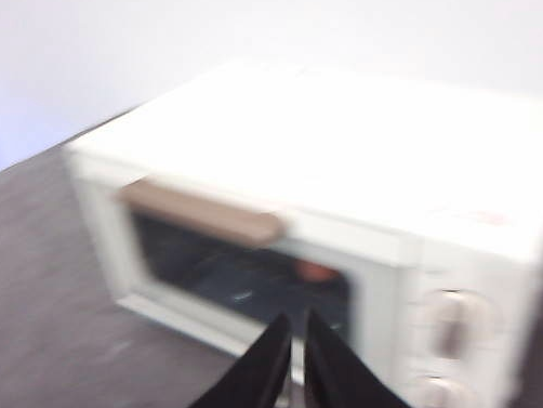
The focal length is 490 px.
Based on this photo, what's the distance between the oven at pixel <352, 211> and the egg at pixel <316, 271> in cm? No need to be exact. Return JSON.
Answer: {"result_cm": 7}
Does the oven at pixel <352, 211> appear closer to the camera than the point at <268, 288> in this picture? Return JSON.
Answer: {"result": true}
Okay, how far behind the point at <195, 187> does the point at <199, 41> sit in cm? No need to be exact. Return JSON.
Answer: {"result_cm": 48}
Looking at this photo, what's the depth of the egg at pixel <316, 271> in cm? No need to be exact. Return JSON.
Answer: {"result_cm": 34}
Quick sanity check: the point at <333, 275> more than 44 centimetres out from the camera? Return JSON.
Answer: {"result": false}
